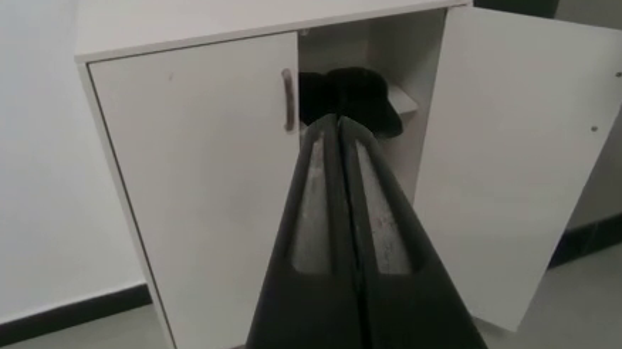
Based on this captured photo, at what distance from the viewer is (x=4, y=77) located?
63.7 cm

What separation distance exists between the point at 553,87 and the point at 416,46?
0.19 m

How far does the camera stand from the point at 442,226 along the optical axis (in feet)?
2.48

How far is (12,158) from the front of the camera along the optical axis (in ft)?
2.33

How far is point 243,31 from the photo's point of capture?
17.94 inches

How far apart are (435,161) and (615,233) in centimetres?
70.5

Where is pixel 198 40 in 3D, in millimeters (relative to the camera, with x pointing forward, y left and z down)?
(443, 109, -129)

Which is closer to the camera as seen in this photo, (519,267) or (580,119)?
(580,119)

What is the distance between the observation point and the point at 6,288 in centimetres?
85.5

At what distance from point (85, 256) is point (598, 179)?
3.225ft

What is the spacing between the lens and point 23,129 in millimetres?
689

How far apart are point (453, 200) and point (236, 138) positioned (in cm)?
36.3

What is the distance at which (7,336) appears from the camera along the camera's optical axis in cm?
91.5

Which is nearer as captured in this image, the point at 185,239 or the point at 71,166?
the point at 185,239

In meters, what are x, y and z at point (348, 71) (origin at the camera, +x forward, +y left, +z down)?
(0.729, -0.058, -0.162)

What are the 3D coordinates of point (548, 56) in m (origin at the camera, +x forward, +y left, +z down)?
(0.534, -0.270, -0.135)

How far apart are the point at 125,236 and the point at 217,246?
344 mm

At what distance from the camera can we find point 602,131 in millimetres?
559

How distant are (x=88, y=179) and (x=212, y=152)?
1.202ft

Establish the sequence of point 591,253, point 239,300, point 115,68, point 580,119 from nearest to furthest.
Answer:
point 115,68 < point 580,119 < point 239,300 < point 591,253

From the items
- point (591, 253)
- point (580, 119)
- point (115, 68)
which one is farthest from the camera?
point (591, 253)

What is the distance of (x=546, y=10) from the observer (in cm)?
62.6

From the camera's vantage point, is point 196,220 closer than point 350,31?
Yes
